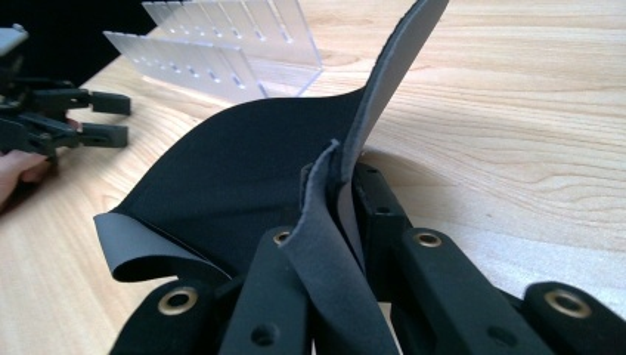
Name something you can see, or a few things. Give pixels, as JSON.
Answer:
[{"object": "fabric", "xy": [250, 153]}]

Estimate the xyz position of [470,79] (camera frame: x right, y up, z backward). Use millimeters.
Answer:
(108, 67, -219)

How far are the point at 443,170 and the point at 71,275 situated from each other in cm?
28.0

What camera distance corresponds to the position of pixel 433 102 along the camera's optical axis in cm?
21.8

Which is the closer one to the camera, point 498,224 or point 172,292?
point 172,292

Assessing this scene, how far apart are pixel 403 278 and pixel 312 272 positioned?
2.6 centimetres

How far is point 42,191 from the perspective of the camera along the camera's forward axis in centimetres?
34.6

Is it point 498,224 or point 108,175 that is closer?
point 498,224

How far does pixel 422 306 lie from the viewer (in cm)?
6.2

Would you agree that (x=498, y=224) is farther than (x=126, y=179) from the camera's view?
No

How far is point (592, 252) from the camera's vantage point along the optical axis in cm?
13.5

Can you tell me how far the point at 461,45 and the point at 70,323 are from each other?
34.5cm

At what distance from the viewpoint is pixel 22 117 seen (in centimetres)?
28.3

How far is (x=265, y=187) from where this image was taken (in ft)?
0.679

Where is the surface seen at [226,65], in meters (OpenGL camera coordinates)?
(-0.070, 0.091, -0.261)

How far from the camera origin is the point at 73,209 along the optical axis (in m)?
0.303

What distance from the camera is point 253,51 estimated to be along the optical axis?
341 mm

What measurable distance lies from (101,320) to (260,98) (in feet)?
0.637
